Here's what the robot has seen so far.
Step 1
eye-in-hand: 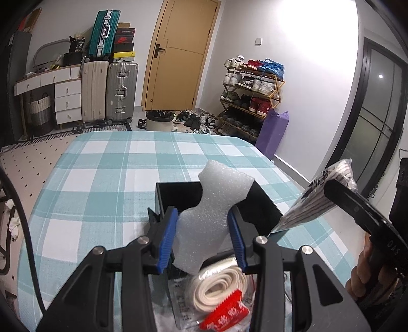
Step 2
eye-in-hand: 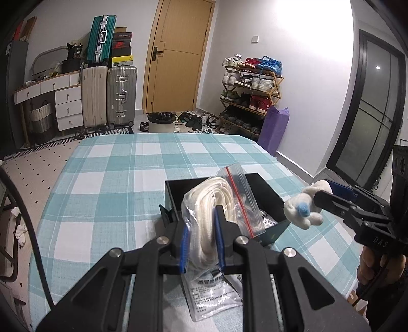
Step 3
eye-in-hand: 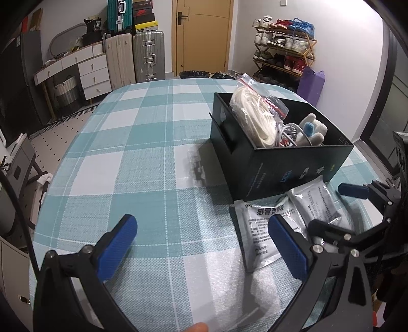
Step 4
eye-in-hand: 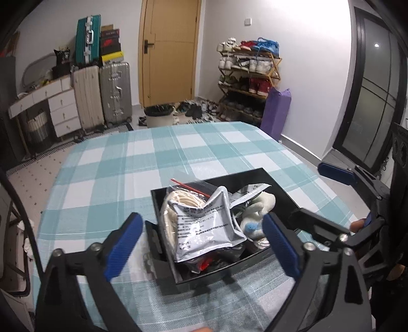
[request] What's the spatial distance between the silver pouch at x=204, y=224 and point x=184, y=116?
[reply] 183.6 cm
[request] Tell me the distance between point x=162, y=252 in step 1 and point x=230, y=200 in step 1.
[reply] 5.8 cm
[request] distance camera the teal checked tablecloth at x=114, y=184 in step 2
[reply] 29.8 cm
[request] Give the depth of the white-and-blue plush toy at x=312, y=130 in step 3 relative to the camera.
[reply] 14.0 cm
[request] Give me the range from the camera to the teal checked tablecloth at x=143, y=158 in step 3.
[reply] 20.0 cm
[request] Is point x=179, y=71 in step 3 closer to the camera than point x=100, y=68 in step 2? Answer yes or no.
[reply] no
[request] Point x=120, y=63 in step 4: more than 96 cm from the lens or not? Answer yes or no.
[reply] yes
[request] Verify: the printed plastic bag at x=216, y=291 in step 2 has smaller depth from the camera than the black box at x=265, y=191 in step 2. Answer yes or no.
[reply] yes
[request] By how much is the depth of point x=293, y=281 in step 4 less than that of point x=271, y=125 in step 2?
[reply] 113.2 cm
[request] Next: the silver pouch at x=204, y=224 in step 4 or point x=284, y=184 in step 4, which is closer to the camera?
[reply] the silver pouch at x=204, y=224 in step 4
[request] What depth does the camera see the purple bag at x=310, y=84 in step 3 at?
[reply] 94.5 cm
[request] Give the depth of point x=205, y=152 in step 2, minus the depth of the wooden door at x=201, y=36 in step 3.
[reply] -120.6 cm
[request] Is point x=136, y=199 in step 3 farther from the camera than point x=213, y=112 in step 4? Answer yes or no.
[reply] no
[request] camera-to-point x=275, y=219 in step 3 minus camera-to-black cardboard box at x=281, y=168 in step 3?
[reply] -3.1 cm
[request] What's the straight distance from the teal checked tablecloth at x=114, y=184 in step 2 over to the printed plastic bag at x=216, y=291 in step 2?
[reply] 28.0 cm
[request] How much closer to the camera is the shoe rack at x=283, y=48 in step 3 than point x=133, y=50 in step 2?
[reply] 53.5 cm
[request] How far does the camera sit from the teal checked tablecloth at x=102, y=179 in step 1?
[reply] 28.6 cm
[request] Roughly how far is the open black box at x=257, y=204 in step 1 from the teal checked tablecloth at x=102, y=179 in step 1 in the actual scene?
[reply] 31.8 cm
